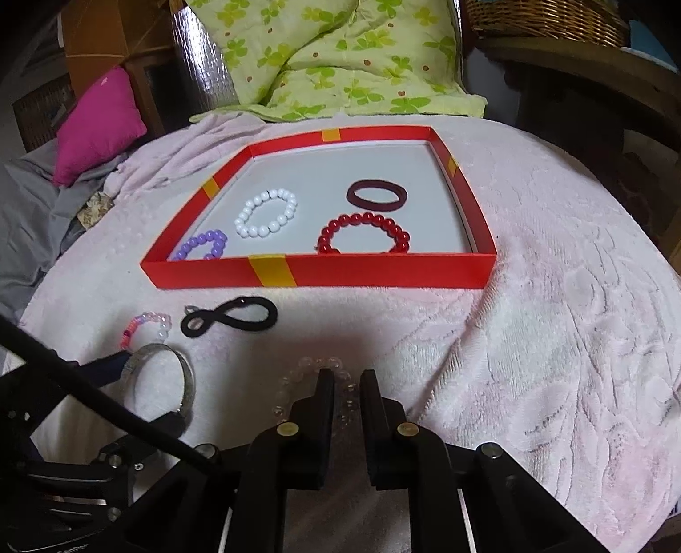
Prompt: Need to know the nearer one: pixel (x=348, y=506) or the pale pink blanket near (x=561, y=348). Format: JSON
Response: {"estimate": "pixel (x=348, y=506)"}

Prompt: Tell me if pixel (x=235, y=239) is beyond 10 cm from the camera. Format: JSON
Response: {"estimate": true}

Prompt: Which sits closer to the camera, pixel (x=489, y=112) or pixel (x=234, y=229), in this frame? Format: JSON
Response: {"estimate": "pixel (x=234, y=229)"}

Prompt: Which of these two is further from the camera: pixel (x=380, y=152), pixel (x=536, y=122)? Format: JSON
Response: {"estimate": "pixel (x=536, y=122)"}

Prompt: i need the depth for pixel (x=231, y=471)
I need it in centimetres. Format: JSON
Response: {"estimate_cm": 6.0}

